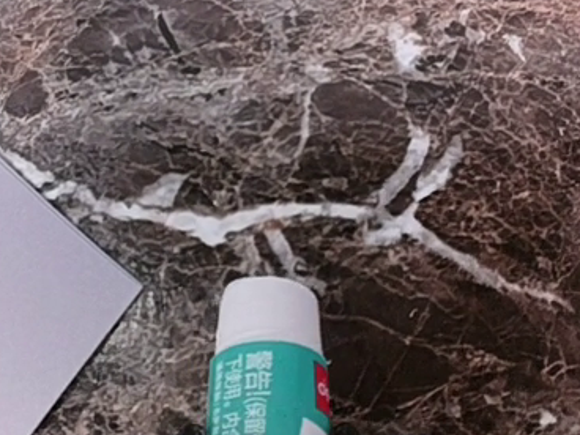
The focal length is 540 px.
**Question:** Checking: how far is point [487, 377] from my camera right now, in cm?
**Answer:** 11 centimeters.

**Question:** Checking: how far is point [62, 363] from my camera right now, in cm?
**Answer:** 13 centimeters.

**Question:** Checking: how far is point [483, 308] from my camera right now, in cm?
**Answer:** 12 centimeters.

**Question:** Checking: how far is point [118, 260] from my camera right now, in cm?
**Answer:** 13 centimeters.

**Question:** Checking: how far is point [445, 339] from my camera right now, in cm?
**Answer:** 12 centimeters.

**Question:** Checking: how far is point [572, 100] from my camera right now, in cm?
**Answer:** 13 centimeters.

